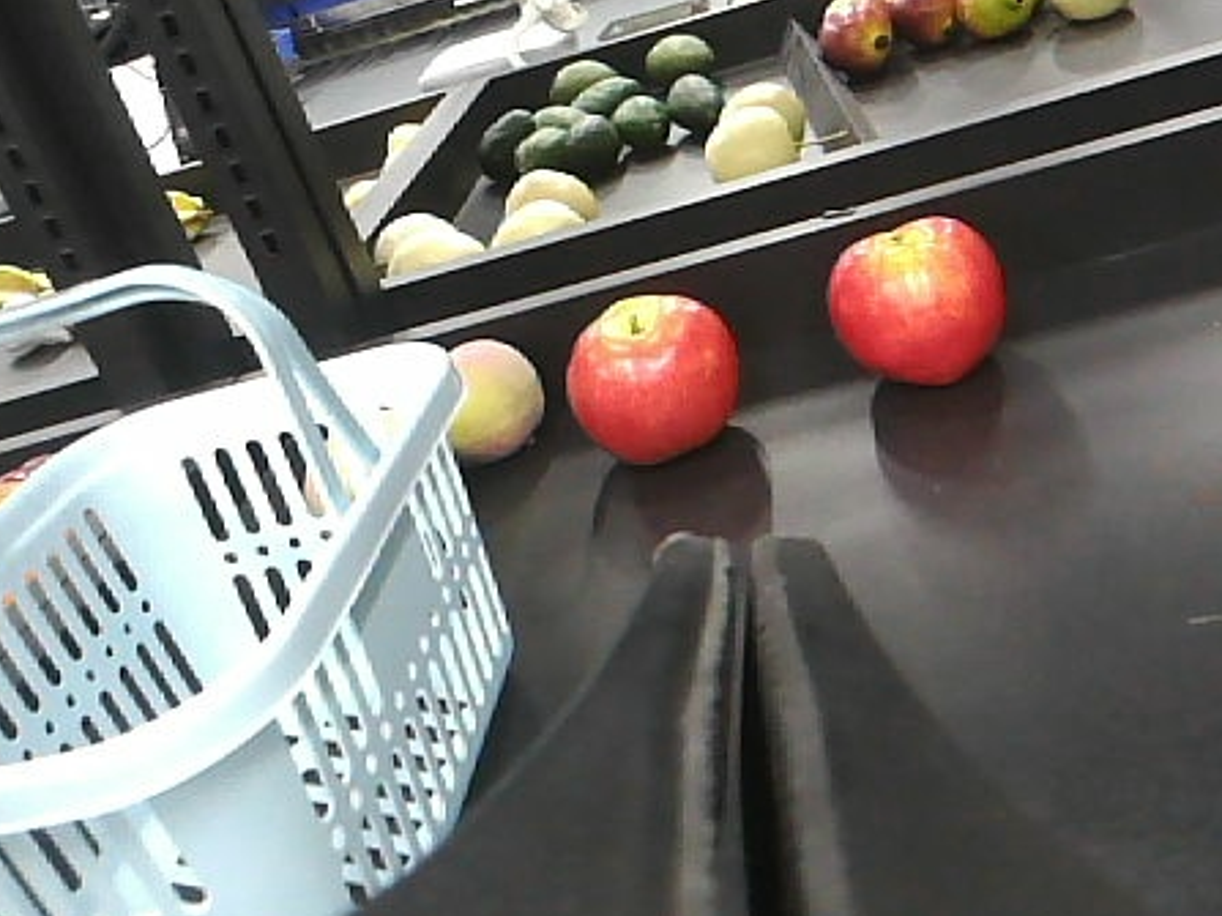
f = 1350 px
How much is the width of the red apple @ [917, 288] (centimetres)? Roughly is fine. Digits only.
10
